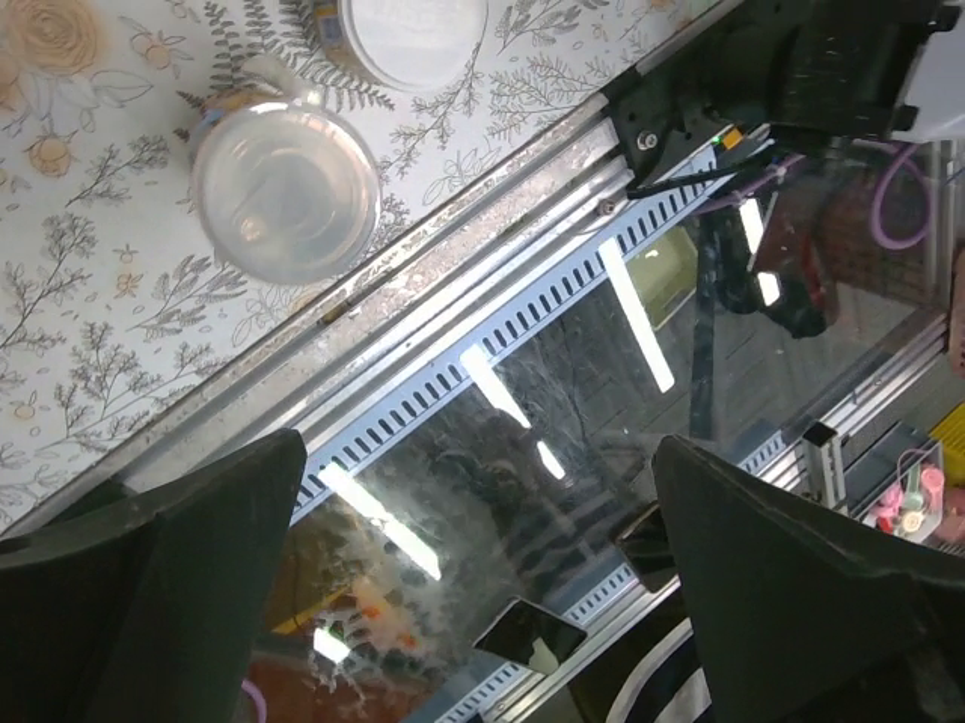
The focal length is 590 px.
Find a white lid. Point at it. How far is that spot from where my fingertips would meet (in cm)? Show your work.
Where the fingertips would meet: pixel (471, 443), depth ≈ 14.9 cm
White lid: pixel (287, 181), depth ≈ 20.7 cm
Ahead = object depth − fingertip depth = 20.7 − 14.9 = 5.8 cm
Right of the fingertips ≈ -6.7 cm
Down from the fingertips ≈ -8.5 cm
Total distance = √(ahead² + right² + down²) = √(5.8² + (-6.7)² + (-8.5)²) = 12.3 cm
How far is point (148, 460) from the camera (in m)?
0.373
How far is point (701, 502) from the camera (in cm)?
11.7
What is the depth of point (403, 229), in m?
0.382
